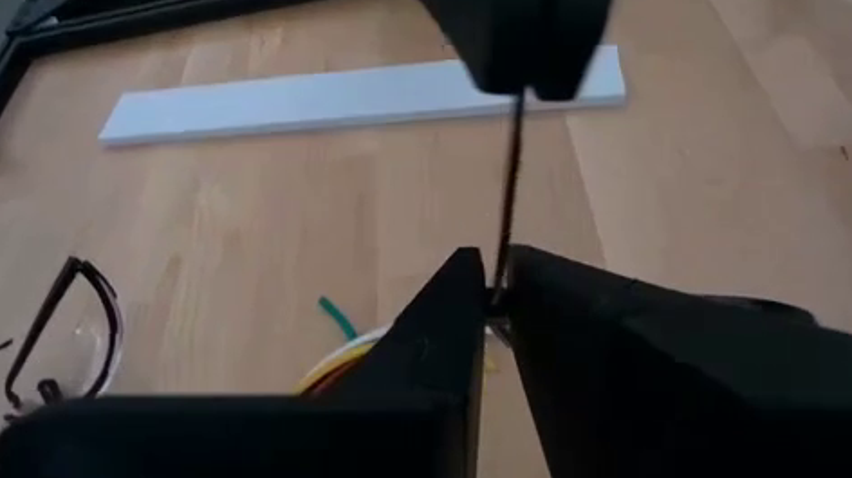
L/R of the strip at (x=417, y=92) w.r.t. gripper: Left.
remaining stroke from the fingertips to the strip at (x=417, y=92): 324 millimetres.
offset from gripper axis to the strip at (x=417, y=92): 33 millimetres left and 35 millimetres down.
